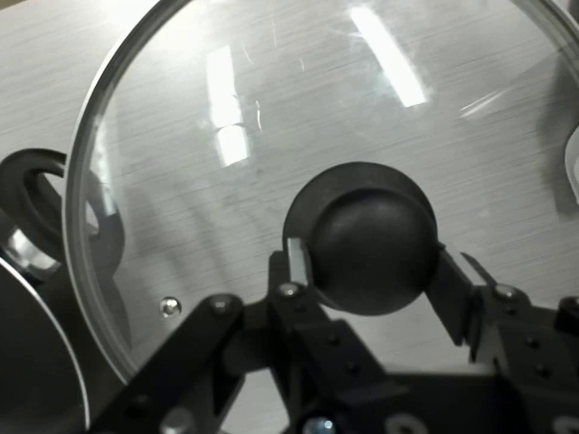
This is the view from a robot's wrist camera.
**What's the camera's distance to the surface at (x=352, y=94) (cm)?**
31.8 centimeters

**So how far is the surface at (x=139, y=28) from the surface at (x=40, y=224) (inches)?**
4.7 inches

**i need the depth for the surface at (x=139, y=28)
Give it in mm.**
181 millimeters

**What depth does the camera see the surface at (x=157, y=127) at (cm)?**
31.6 centimeters

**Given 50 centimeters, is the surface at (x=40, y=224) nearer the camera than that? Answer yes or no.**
yes

